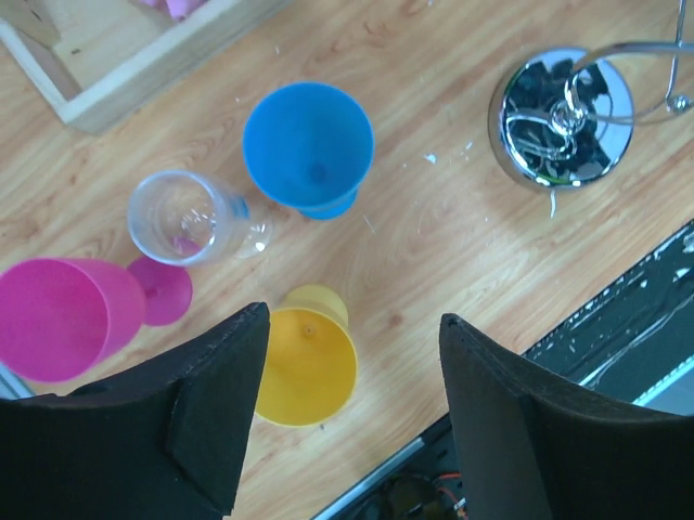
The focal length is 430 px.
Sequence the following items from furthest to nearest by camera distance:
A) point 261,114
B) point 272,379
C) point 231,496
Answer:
point 272,379
point 261,114
point 231,496

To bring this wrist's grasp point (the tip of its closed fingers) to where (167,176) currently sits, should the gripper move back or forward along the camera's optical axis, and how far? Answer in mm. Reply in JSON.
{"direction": "forward", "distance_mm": 112}

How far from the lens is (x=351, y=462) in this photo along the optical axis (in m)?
0.458

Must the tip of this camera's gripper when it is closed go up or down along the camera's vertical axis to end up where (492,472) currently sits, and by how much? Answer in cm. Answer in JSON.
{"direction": "down", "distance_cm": 2.7}

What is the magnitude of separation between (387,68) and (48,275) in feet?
1.160

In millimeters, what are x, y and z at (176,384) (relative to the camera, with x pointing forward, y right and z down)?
(79, -33, 23)

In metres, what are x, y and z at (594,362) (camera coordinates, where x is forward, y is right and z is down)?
(0.458, 0.263, 0.108)

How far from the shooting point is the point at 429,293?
0.449 m

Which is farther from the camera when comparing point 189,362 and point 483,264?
point 483,264

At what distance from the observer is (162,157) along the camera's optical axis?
1.418 feet

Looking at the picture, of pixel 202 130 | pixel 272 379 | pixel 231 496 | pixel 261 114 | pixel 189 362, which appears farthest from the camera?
pixel 202 130

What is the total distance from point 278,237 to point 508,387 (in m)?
0.377

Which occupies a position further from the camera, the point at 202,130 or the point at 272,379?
the point at 202,130

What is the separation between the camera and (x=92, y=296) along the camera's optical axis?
0.314 metres

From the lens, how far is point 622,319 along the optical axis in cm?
45.7

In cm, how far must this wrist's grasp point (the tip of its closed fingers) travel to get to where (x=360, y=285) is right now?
29.7

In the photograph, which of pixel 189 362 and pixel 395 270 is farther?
pixel 395 270

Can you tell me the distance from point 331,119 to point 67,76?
298mm

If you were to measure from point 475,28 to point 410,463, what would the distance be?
464 mm

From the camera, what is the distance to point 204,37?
39.0 cm

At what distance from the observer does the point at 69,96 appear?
39.1 centimetres

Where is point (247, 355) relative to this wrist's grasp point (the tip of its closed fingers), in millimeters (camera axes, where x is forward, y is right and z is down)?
(-23, -31, 9)

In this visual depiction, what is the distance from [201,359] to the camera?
0.311ft

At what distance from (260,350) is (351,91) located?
0.358m

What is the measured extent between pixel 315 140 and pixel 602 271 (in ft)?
1.106

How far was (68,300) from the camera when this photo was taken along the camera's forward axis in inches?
11.94

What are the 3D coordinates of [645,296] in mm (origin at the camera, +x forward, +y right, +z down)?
(456, 318, 35)
